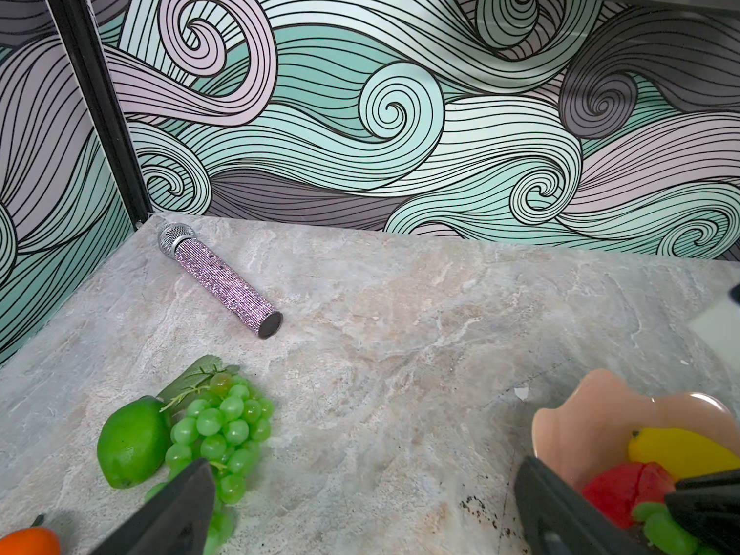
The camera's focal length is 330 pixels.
[request] camera-relative depth of the sparkly purple microphone versus the dented yellow fruit at column 688, row 455: closer or farther?
[reply] farther
[request] in the photo, does the sparkly purple microphone have to go down or up to get to the dented yellow fruit at column 688, row 455?
[reply] down
[request] Which side of the sparkly purple microphone are the gripper jaws on in the image, right or left?
[reply] right
[request] Which is it in the photo: is the sparkly purple microphone to the left or to the right of the dented yellow fruit at column 688, row 455?
[reply] left
